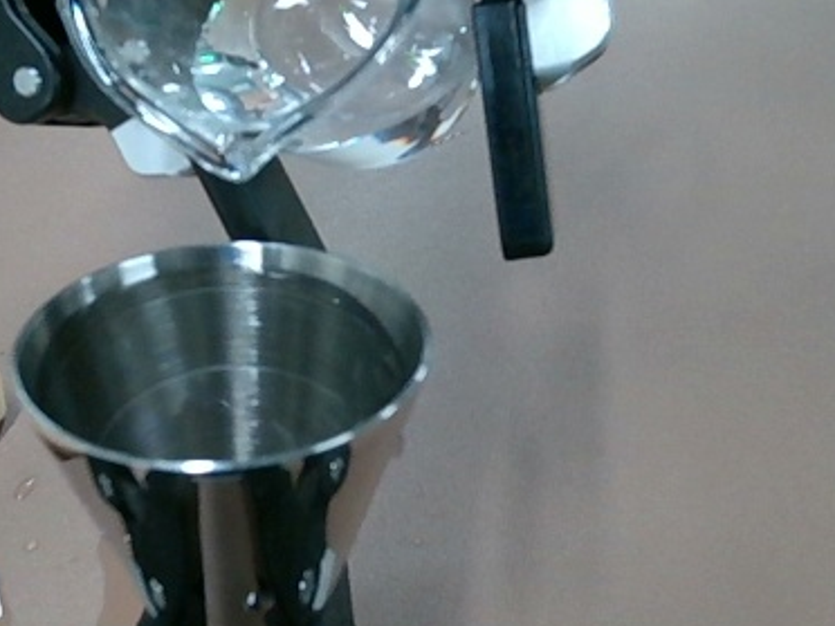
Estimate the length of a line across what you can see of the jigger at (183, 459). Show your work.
Actual size ≈ 4.1 cm
Edge pixels: (19, 390), (356, 533)
Size in pixels = √((356 - 19)² + (533 - 390)²) = 366 px
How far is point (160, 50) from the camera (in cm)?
14.4
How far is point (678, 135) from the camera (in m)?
0.459
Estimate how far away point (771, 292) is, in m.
0.356
